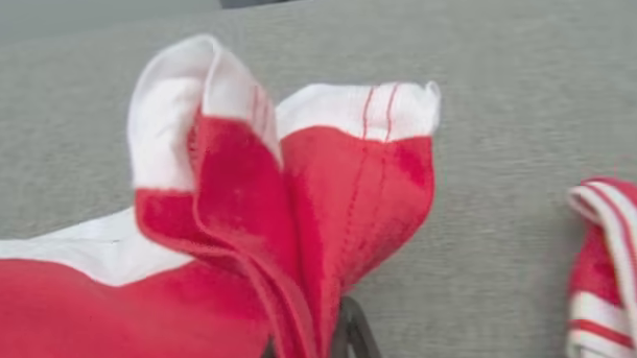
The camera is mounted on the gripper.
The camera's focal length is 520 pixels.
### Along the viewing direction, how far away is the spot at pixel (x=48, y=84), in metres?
0.292 m

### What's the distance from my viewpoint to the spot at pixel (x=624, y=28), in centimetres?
24.3 cm

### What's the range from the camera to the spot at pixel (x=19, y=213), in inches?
9.1 in

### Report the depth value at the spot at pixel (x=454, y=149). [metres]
0.214 m

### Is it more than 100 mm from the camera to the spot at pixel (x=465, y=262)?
Yes

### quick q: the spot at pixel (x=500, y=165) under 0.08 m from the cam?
No

